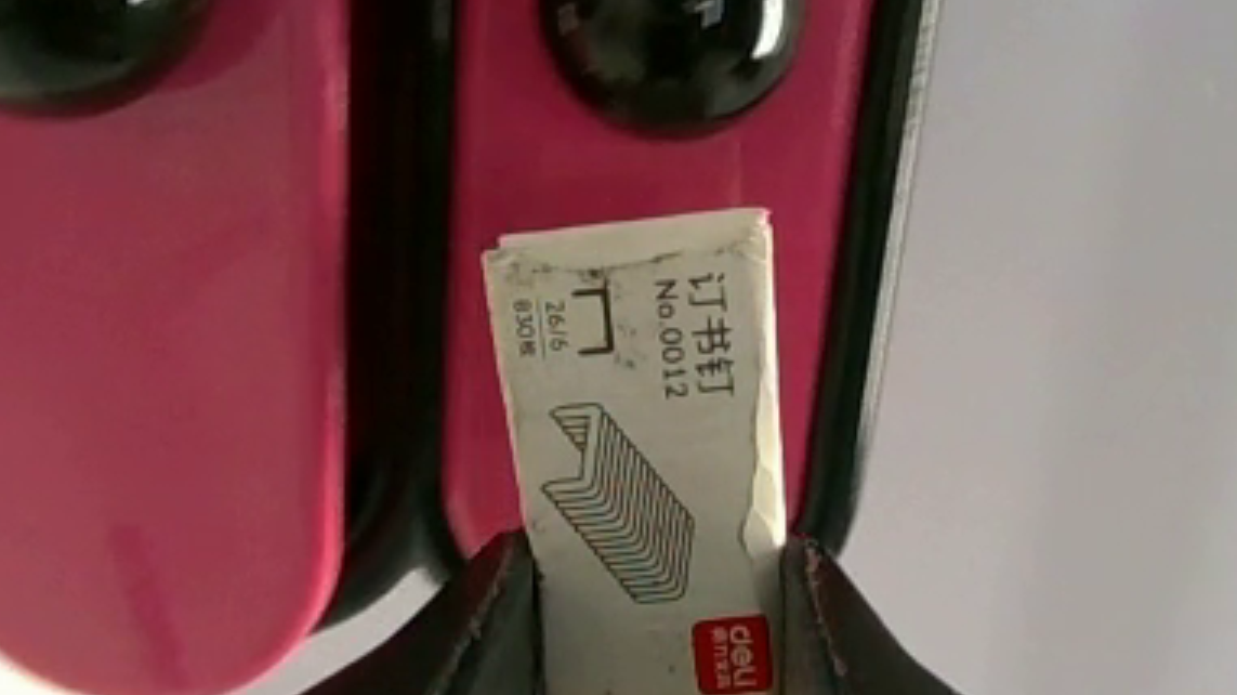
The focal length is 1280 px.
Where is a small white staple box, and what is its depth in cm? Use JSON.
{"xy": [644, 440], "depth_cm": 13.7}
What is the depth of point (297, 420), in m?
0.145
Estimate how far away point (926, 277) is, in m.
0.412
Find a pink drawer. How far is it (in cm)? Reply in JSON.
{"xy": [618, 180], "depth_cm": 16.3}
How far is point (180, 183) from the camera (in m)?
0.135
